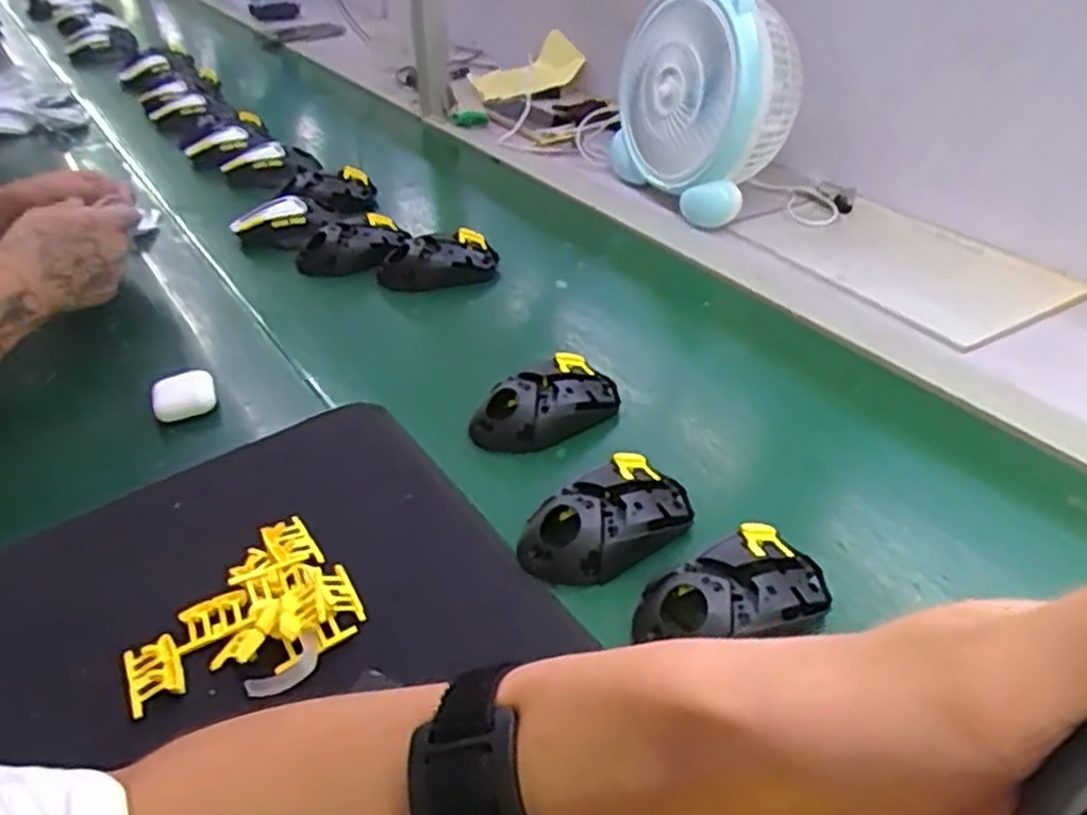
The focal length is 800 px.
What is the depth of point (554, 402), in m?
0.576
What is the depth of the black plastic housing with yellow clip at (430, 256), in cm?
79.1
